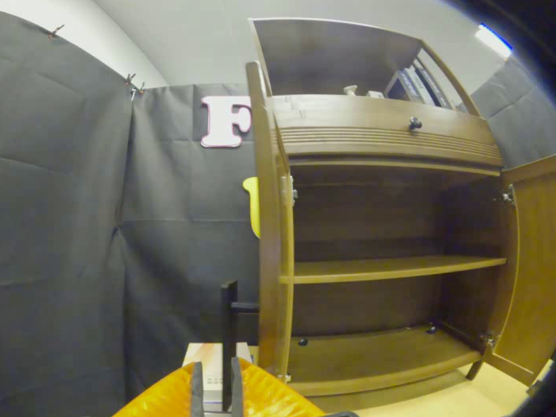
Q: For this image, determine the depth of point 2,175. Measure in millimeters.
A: It's roughly 423 millimeters from the lens.
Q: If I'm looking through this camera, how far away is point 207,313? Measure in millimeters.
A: That's 1039 millimeters.
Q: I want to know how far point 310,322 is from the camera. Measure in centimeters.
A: Its depth is about 83.9 centimeters.
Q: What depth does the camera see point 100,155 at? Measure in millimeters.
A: The depth is 926 millimeters.
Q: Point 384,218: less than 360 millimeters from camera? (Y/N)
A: N
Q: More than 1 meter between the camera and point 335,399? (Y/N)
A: N
